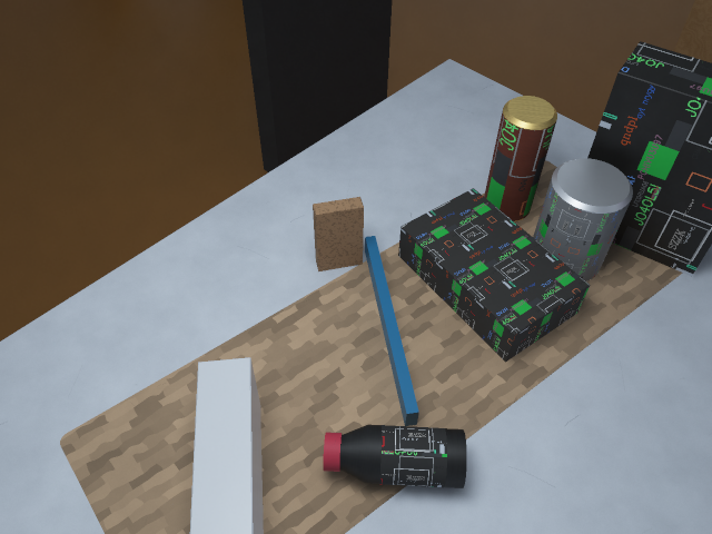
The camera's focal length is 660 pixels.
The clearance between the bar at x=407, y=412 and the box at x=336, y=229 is 0.5 cm.
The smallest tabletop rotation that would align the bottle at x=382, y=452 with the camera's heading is 88 degrees.
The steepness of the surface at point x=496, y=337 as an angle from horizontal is 90 degrees.
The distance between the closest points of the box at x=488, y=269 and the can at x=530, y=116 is 2.0 cm.
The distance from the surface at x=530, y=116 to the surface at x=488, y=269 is 15.5 cm.
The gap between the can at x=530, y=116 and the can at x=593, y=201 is 2.8 cm.
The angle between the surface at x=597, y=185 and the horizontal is 0 degrees.
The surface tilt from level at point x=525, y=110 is 0 degrees.
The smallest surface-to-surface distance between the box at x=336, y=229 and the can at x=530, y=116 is 15.5 cm.
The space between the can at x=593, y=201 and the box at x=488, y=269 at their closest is 0.5 cm.
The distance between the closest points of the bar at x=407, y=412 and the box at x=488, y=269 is 2.3 cm.
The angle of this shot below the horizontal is 50 degrees.
